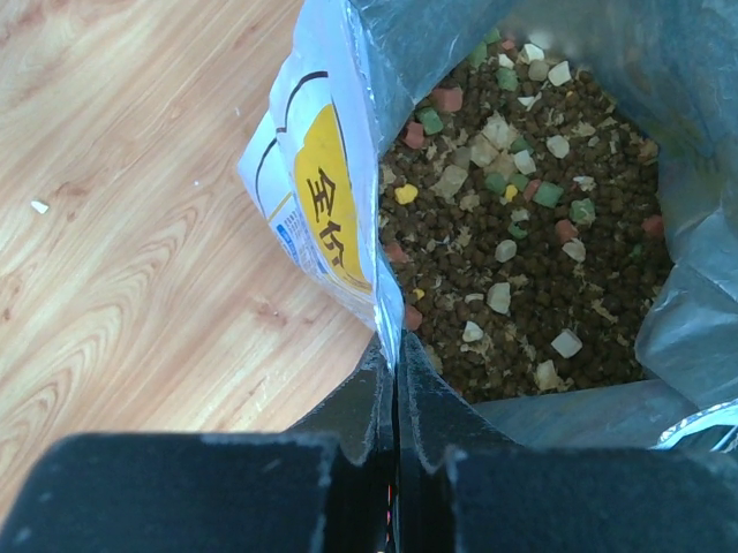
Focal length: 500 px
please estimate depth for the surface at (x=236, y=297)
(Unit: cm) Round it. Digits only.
41
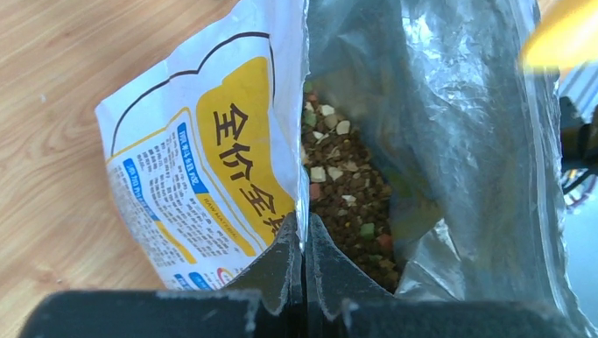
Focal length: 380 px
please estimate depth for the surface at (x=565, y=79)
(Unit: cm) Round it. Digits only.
60
